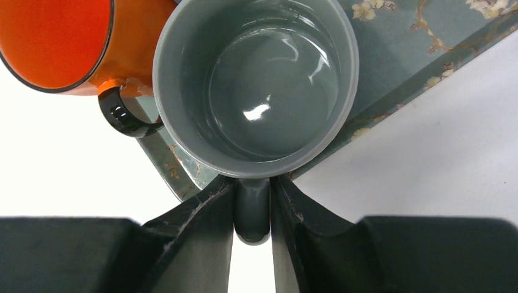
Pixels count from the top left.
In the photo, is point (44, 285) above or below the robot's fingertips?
Below.
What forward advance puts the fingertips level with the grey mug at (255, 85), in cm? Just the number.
3.2
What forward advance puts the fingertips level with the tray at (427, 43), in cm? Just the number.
7.9
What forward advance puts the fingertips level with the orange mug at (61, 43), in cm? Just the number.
8.2
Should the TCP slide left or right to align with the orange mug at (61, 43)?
left
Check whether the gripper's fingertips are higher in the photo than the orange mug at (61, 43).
No.
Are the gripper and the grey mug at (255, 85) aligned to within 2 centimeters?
No.
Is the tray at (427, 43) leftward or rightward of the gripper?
right
